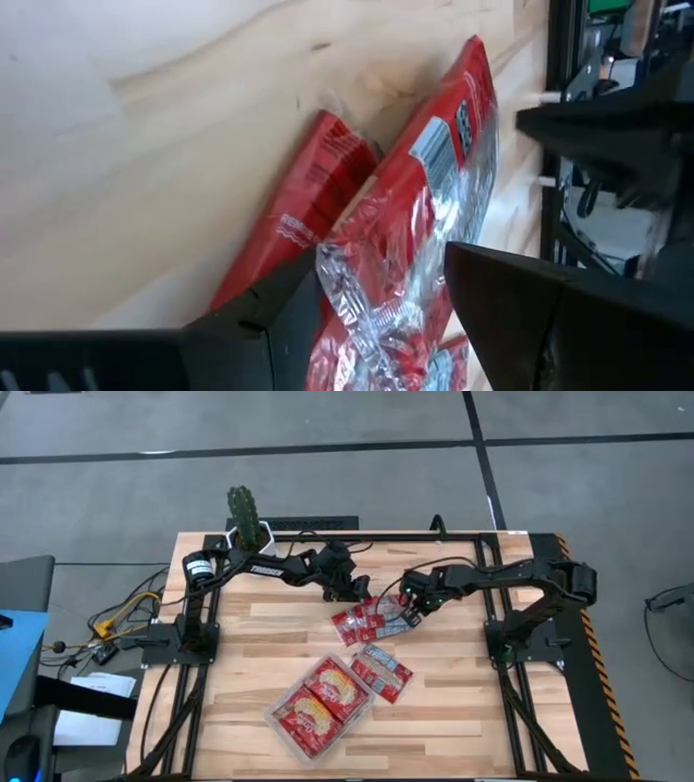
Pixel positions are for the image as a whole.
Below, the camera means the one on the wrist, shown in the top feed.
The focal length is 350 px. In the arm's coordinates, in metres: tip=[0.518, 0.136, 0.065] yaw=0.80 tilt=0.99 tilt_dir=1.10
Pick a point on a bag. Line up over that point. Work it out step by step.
Bag: at (435, 163)
Spot straight below the gripper: (296, 245)
Gap right in the image ~ 0.060 m
Gap up in the image ~ 0.030 m
Image right, in the arm's axes = (cos(yaw), sin(yaw)) = (cos(0.80), sin(0.80)) = (0.697, 0.717)
Image up, in the arm's axes = (-sin(yaw), cos(yaw)) = (-0.717, 0.697)
Move = gap right * image right + gap up * image up = 0.060 * (0.697, 0.717) + 0.030 * (-0.717, 0.697) = (0.020, 0.064) m
New position = tip + move = (0.518, 0.136) + (0.020, 0.064) = (0.538, 0.200) m
Distance to move = sqrt(0.020**2 + 0.064**2) = 0.067 m
Already lined up (within 0.02 m)? 0.067 >= 0.02, so no
